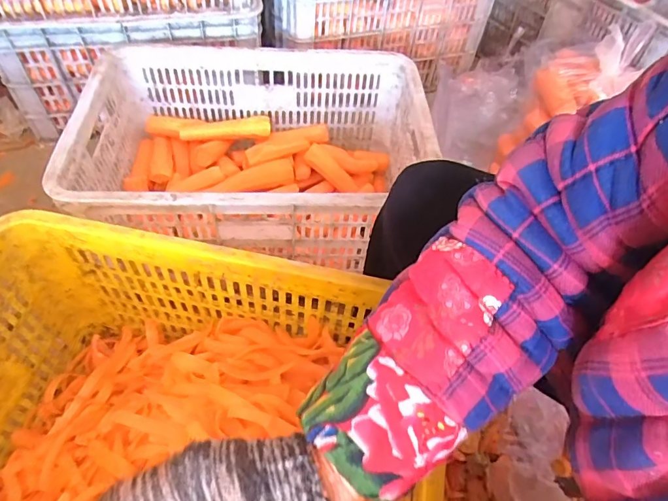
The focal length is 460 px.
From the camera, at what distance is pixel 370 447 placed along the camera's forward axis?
0.235 metres

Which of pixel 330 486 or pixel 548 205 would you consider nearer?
pixel 330 486

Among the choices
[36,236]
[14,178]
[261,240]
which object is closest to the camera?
[36,236]

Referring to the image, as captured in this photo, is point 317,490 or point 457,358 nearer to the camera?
point 317,490

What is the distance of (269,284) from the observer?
1.789 feet

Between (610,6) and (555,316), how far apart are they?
44.12 inches

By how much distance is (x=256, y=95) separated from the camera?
853 mm

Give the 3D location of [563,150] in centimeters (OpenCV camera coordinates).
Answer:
(12.2, -5.3, 24.5)

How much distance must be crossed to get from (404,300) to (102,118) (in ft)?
2.236

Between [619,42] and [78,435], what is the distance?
102.8 centimetres

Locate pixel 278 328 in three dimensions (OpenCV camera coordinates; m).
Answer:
(-0.074, 0.104, 0.620)

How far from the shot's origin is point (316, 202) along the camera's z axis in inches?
23.84

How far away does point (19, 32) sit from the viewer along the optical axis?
0.816 meters

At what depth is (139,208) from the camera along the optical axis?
23.55 inches

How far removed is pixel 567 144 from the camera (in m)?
0.245

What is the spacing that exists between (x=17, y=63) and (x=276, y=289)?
724 millimetres

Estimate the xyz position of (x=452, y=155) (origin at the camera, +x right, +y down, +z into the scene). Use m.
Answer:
(0.229, -0.184, 0.892)

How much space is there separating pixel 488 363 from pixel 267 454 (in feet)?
0.421

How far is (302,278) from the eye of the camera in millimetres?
521

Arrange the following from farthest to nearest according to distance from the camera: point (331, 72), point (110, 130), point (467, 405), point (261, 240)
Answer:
point (331, 72), point (110, 130), point (261, 240), point (467, 405)

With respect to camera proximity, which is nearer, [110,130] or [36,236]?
[36,236]

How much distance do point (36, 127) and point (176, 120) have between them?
342mm

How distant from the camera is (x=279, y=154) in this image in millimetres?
870
